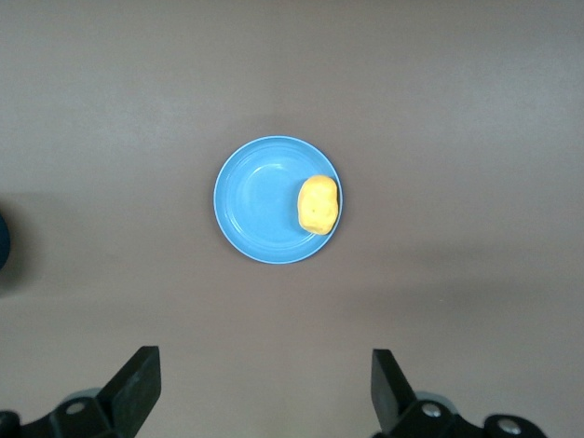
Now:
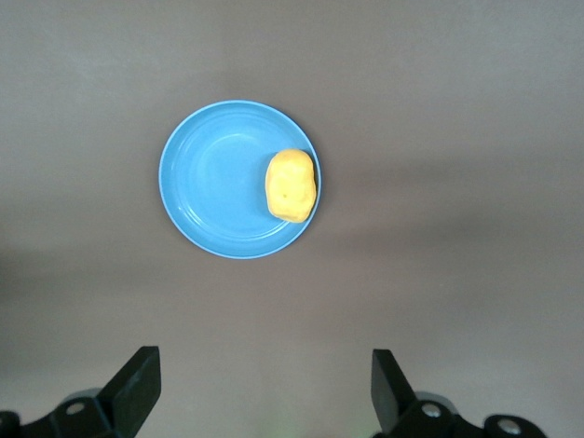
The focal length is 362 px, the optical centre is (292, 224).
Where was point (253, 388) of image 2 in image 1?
[273, 388]
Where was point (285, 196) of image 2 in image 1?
[314, 210]
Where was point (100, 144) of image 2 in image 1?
[169, 165]
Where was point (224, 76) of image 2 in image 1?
[271, 119]
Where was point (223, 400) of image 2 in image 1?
[244, 398]
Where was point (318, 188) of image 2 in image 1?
[339, 208]
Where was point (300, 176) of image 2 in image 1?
[327, 195]
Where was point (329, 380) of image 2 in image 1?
[341, 384]
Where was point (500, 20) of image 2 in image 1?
[482, 87]
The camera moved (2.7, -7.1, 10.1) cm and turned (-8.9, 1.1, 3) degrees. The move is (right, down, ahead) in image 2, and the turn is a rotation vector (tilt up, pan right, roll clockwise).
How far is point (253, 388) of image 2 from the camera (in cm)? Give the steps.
In image 1: (273, 388)
Lens distortion: small
Without the rotation = (273, 388) rotated by (8.9, -1.1, -3) degrees = (274, 325)
Shift in y = 325 - 388 = -63 px
Pixels from centre = 325 - 224 = 101 px
Depth = (focal length * move down - pixels from centre * move ahead) / shift = (362 * (-7.1) - 101 * 10.1) / (-63) = (-2570.2 - 1020.1) / (-63) = -3590.3 / (-63) = 57.0 cm
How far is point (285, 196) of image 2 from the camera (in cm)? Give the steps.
In image 1: (314, 210)
Lens distortion: small
Without the rotation = (314, 210) rotated by (8.9, -1.1, -3) degrees = (305, 152)
Shift in y = 152 - 196 = -44 px
Pixels from centre = 152 - 224 = -72 px
Depth = (focal length * move down - pixels from centre * move ahead) / shift = (362 * (-7.1) - (-72) * 10.1) / (-44) = (-2570.2 - (-727.2)) / (-44) = -1843 / (-44) = 41.9 cm
